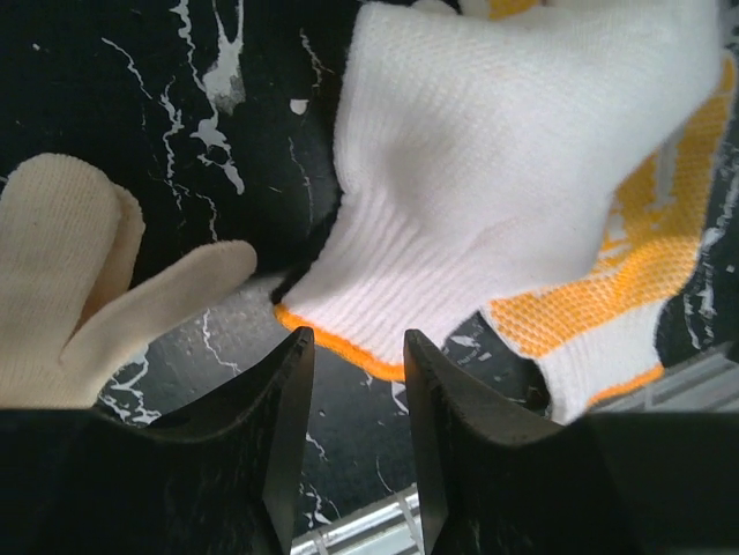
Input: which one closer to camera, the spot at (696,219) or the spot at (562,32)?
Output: spot at (562,32)
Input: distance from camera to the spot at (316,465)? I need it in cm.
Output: 21.5
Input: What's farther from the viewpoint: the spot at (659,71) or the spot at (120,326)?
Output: spot at (120,326)
